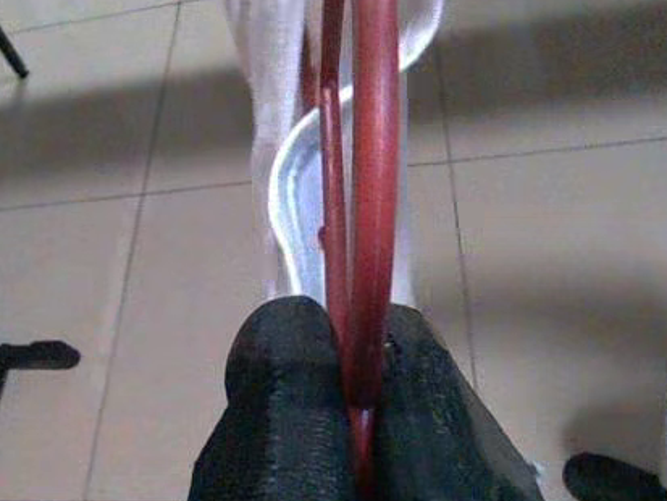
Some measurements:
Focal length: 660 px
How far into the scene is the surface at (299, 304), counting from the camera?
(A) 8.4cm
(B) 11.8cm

A

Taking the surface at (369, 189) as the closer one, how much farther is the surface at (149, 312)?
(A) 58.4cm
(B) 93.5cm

B

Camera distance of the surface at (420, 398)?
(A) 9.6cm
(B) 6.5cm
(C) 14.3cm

B

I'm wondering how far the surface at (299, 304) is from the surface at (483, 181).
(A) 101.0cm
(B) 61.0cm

A

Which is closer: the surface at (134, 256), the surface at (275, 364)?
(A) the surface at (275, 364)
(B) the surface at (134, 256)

A

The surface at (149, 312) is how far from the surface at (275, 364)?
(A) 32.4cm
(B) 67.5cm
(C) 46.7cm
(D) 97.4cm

D

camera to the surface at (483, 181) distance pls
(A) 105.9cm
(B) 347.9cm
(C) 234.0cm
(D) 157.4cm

A

